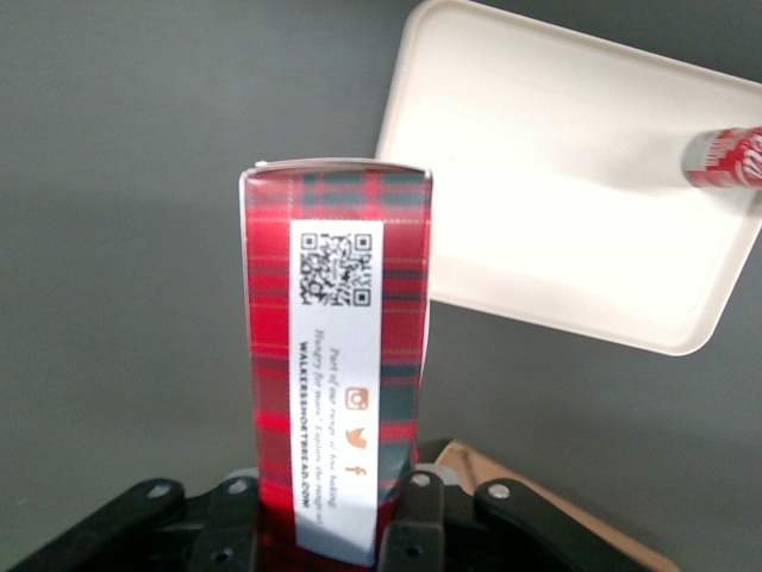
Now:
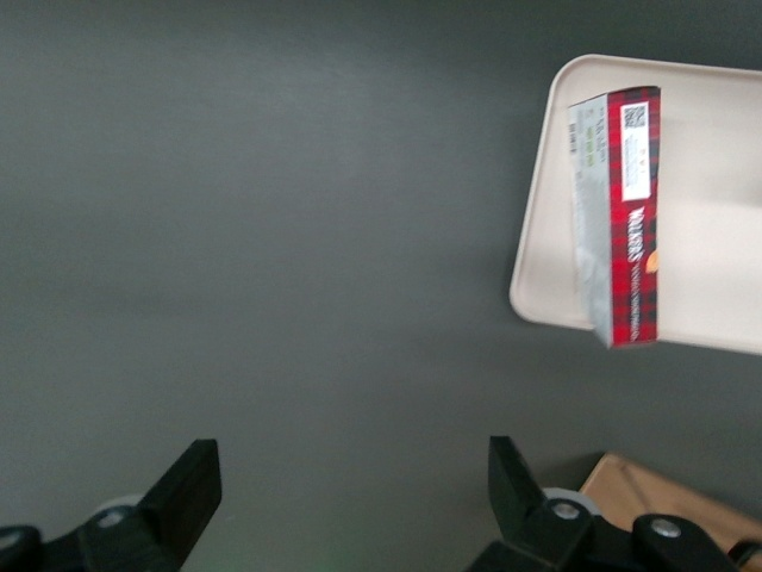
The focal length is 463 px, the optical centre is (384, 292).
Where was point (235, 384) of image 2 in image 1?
[32, 334]
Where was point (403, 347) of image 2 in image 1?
[236, 306]
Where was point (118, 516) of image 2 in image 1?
on the gripper
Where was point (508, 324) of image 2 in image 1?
hidden
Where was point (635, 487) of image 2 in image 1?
[471, 476]
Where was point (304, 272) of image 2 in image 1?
[124, 206]
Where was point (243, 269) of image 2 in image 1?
[48, 195]
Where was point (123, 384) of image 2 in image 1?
out of view
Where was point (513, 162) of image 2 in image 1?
[369, 107]
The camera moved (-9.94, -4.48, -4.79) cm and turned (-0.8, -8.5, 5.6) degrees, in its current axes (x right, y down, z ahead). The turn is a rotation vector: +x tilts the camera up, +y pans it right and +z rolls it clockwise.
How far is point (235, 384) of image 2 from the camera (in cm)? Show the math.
In image 1: (32, 334)
Lens distortion: small
Corrected for the turn = (32, 334) rotated by (0.8, 8.5, -5.6) degrees = (135, 352)
Disparity in x = 135 − 235 = -100 px
Pixels from centre = 135 − 384 = -249 px
Depth = (focal length × move right − pixels from centre × move ahead) ÷ disparity = (463 × (-9.94) − (-249) × (-4.79)) ÷ (-100) = (-4602.22 − 1192.71) ÷ (-100) = -5794.93 ÷ (-100) = 57.9 cm
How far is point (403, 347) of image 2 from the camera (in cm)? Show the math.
In image 1: (236, 306)
Lens distortion: small
Corrected for the turn = (236, 306) rotated by (0.8, 8.5, -5.6) degrees = (310, 310)
Disparity in x = 310 − 403 = -93 px
Pixels from centre = 310 − 384 = -74 px
Depth = (focal length × move right − pixels from centre × move ahead) ÷ disparity = (463 × (-9.94) − (-74) × (-4.79)) ÷ (-93) = (-4602.22 − 354.46) ÷ (-93) = -4956.68 ÷ (-93) = 53.3 cm
